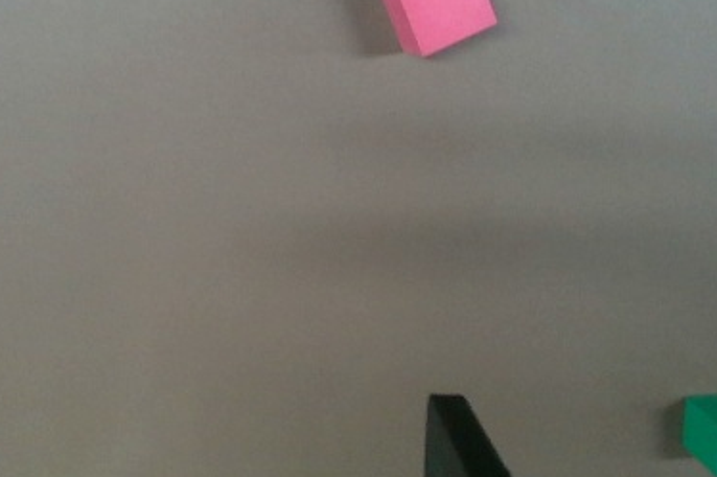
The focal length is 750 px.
The sideways correction needed to align the end effector with the pink cube is 14.0 centimeters right.
In the wrist view, the vertical jog that puts the tool tip in line with the pink cube is 13.7 centimeters up.
The range from the camera to the pink cube is 52.9 centimeters.
